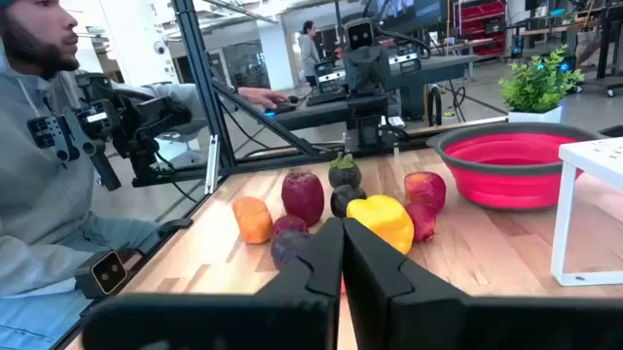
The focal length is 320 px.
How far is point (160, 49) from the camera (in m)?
3.255
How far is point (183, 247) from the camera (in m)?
0.496
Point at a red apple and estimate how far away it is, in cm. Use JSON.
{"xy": [421, 213], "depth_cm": 39.0}
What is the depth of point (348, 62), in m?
0.527
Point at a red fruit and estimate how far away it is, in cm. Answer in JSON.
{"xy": [424, 185], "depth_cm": 43.6}
